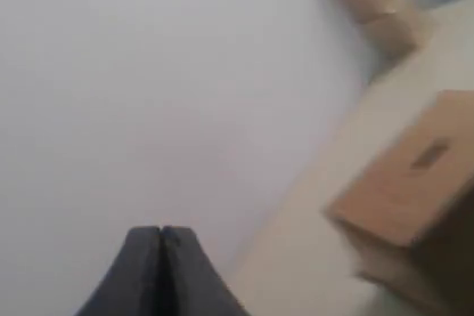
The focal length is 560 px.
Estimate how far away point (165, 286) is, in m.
0.10
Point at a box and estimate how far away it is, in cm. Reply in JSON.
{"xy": [432, 217], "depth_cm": 44.7}
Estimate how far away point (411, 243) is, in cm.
44.4
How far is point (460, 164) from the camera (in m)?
0.47
